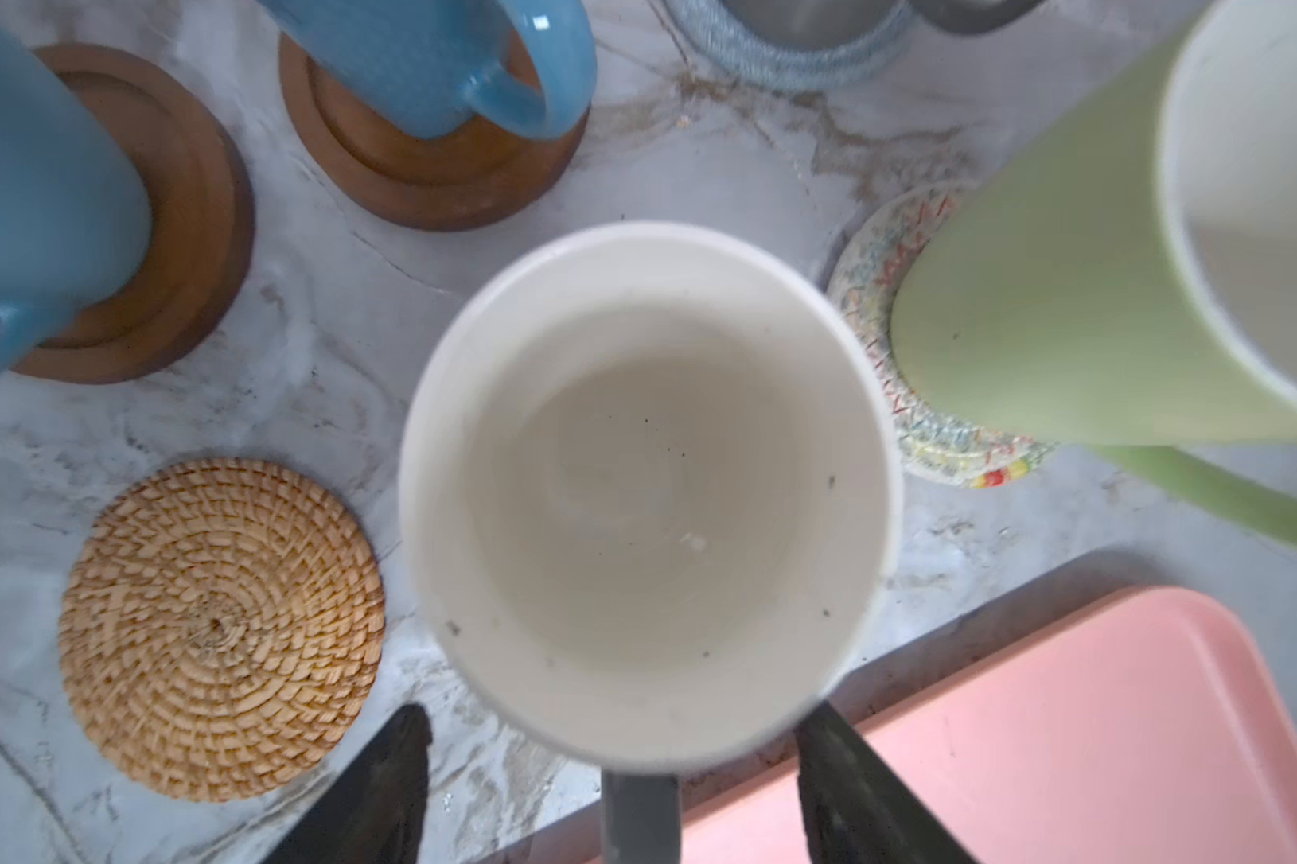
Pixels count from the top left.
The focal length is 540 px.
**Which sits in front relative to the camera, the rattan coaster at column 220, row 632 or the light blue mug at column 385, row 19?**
It's the light blue mug.

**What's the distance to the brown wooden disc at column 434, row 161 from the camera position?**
The camera is 17.6cm from the brown wooden disc at column 434, row 161.

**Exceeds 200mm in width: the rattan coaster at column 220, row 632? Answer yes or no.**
no

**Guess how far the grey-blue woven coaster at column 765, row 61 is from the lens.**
It's about 18.8cm away.

